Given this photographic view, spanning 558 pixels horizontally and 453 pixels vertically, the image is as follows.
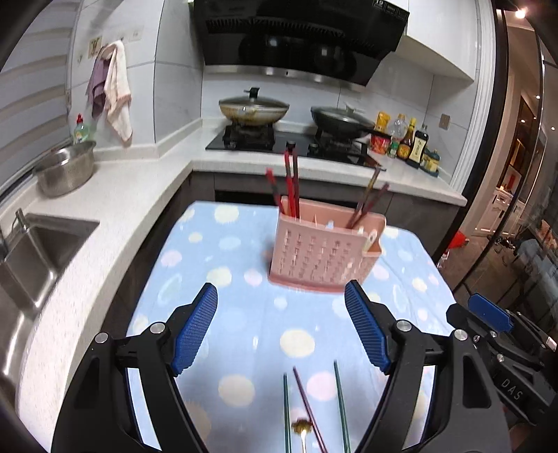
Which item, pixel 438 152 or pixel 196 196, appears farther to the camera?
pixel 438 152

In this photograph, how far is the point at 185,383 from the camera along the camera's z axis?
0.211 meters

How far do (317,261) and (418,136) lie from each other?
1066 millimetres

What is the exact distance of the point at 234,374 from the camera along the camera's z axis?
0.783ft

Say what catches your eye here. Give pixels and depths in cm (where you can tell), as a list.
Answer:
- desk (244,313): 32.3 cm
- pink utensil holder (321,254): 33.1 cm
- small gold fork (301,430)
- dark red chopstick (307,404): 21.3 cm

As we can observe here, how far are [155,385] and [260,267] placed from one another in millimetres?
366

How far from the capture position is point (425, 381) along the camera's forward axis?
0.227 metres

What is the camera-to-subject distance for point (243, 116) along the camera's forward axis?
77.4 cm

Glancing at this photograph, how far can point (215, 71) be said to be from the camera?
89.6cm

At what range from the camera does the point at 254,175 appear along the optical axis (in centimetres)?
72.6

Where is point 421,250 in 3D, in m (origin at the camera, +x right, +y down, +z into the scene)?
(0.415, 0.071, 0.527)

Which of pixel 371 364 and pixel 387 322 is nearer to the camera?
pixel 387 322

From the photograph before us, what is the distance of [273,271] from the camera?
1.228 ft

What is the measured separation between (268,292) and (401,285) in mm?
296

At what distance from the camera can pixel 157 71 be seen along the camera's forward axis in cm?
48.3

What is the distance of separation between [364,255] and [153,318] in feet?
1.166

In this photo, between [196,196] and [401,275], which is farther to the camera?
[196,196]

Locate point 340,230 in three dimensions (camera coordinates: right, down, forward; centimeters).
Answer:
(8.7, 0.7, 29.9)
